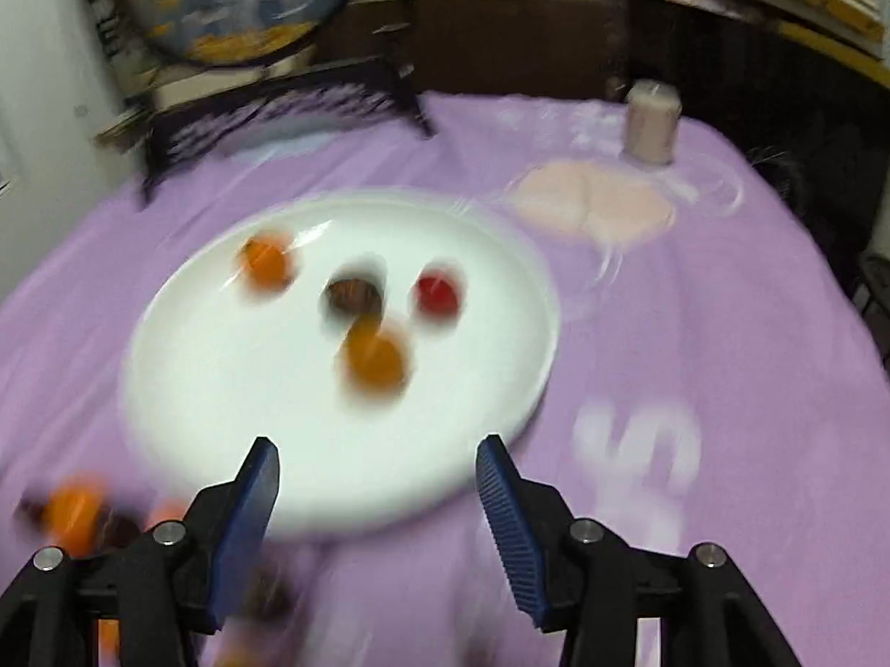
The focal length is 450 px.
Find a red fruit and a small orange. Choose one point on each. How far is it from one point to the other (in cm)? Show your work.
Red fruit: at (437, 294), depth: about 25.2 cm
Small orange: at (268, 251), depth: about 29.2 cm
Difference across the image: about 11.3 cm
Depth difference = 29.2 - 25.2 = 4.0 cm
Total distance = sqrt(difference across the image^2 + depth difference^2) = sqrt(11.3^2 + 4.0^2) = 12.0 cm
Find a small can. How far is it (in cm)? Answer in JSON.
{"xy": [654, 104], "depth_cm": 36.2}
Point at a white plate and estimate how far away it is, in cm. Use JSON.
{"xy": [224, 365], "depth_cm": 26.8}
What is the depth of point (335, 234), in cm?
33.7
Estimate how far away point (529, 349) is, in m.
0.224
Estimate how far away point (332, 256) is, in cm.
32.8
